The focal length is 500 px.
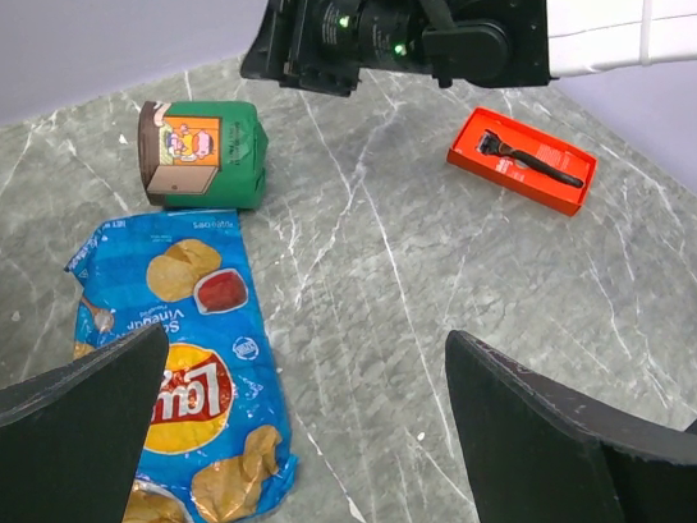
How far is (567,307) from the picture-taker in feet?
1.80

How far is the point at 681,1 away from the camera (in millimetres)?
269

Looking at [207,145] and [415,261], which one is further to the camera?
[415,261]

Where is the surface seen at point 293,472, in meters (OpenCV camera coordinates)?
(-0.044, 0.170, 0.394)

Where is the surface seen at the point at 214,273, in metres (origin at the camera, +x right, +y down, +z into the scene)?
(-0.135, 0.012, 0.497)

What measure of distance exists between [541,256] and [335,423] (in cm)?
31.1

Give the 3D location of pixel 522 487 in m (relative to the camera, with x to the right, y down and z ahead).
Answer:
(0.032, 0.042, 0.092)

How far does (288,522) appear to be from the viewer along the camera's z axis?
39.2cm

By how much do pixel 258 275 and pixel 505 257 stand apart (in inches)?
10.94

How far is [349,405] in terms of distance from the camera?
1.489 feet

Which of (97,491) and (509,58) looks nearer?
(97,491)

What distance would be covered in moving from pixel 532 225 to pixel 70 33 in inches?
23.29

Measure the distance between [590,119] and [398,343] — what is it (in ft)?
1.58

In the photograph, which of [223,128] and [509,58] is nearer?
[509,58]

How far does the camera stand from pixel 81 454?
0.313ft

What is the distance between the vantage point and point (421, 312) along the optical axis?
0.52 metres

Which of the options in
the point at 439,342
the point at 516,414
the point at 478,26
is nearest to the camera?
the point at 516,414

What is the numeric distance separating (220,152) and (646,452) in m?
0.46

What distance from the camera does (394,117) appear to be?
692 mm

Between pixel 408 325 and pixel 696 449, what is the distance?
446 mm

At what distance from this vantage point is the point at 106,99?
0.64 metres

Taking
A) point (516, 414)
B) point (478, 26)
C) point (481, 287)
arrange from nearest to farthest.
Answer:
point (516, 414), point (478, 26), point (481, 287)

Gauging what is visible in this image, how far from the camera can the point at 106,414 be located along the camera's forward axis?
0.351 ft
